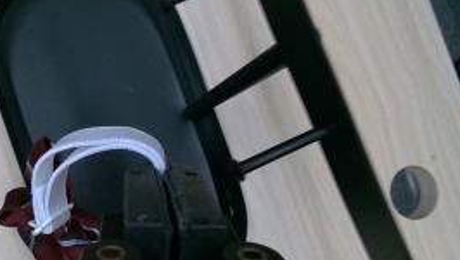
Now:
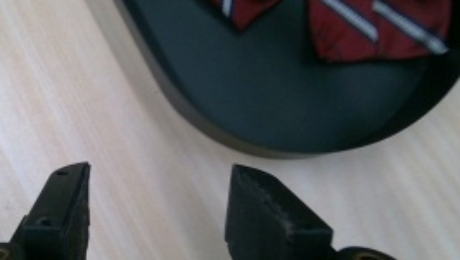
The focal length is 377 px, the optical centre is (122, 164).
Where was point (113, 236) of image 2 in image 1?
out of view
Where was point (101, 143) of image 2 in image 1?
out of view
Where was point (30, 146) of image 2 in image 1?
out of view
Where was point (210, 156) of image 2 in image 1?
out of view
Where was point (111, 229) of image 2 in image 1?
out of view
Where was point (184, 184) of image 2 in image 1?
out of view
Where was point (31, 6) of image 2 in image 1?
out of view
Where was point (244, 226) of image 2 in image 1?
on the gripper
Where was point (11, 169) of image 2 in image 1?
out of view
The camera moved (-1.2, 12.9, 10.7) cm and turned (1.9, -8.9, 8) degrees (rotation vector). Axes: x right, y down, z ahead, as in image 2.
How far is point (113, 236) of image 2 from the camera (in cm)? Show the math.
Same point in image 1: out of view, so can't triangulate
Depth ~ 19.5 cm
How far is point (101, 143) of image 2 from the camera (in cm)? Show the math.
Same point in image 1: out of view, so can't triangulate
Depth ~ 20.0 cm
